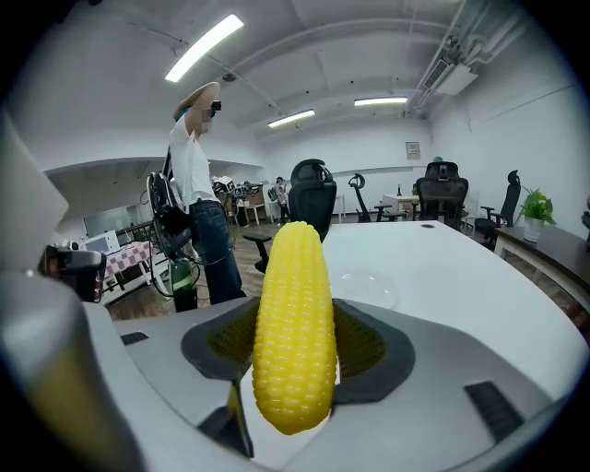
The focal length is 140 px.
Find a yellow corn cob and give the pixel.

(293,323)

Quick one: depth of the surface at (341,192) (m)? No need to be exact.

4.2

